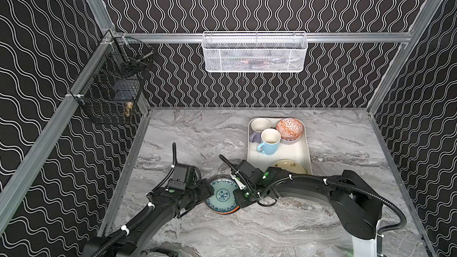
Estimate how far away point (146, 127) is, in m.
1.16
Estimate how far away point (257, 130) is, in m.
1.02
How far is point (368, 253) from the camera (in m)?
0.59
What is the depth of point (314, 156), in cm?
104.9
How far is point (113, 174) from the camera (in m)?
0.98
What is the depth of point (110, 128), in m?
0.96
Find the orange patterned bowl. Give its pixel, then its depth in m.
(289, 128), 1.086 m
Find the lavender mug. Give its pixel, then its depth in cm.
(258, 125), 107.8 cm
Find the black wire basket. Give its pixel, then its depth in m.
(108, 93), 0.948 m
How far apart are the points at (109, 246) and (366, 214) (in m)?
0.52
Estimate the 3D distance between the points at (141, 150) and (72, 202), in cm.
35.4
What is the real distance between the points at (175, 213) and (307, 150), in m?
0.58
